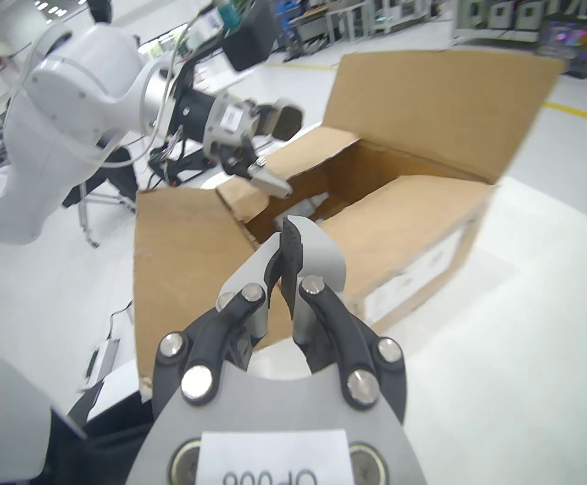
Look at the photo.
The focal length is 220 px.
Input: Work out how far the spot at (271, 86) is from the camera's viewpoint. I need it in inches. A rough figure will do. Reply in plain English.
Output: The spot at (271, 86) appears at a camera distance of 144 inches.
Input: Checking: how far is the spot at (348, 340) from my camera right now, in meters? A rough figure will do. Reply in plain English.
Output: The camera is separated from the spot at (348, 340) by 0.07 meters.
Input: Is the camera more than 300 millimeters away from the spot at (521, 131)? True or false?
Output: False.
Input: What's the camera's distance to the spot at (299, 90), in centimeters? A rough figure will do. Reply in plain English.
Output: The z-distance from the camera to the spot at (299, 90) is 308 centimeters.
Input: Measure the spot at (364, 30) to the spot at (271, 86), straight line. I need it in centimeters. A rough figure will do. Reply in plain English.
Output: The actual distance between the spot at (364, 30) and the spot at (271, 86) is close to 216 centimeters.
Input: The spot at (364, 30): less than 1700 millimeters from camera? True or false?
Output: False.
